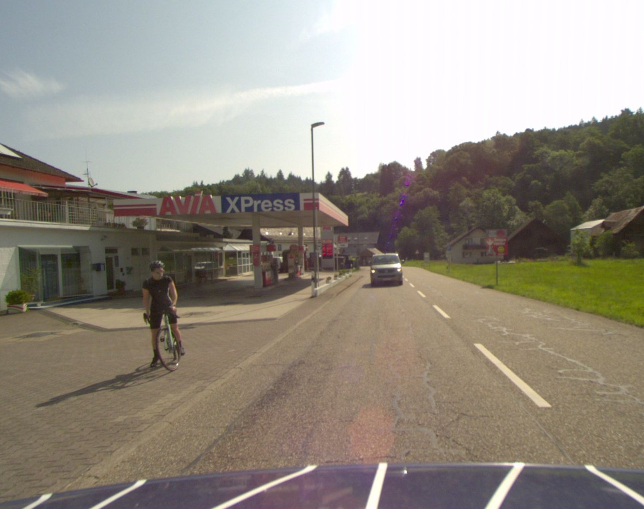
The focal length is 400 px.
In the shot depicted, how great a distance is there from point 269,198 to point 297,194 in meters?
1.53

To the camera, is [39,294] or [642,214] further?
[642,214]

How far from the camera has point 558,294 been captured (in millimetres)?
16003

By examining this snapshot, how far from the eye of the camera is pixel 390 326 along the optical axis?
9.27 m

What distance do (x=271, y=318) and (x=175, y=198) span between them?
12.7 metres

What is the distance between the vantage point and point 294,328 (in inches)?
415

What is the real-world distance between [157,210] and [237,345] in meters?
16.3

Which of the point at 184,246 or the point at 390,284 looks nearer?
the point at 390,284

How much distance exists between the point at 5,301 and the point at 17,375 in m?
11.6

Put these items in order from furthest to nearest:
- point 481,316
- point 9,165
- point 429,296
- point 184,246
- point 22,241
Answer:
point 184,246, point 9,165, point 22,241, point 429,296, point 481,316

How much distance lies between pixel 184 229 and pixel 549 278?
85.9ft

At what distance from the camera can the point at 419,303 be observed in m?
13.3

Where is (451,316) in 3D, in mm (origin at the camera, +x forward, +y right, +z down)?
(10261, 3514, 1649)

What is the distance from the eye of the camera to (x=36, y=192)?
2626cm

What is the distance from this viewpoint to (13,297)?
57.7 ft

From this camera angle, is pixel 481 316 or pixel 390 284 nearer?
pixel 481 316

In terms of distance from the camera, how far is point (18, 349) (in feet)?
37.1

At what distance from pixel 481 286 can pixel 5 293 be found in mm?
21193

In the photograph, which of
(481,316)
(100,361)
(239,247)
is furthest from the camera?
(239,247)

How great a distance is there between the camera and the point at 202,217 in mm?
26838

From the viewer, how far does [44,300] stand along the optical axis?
20413 mm

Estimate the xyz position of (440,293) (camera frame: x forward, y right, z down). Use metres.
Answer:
(17.05, 5.30, 1.71)

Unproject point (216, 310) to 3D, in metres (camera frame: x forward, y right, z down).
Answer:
(16.89, -3.99, 2.25)
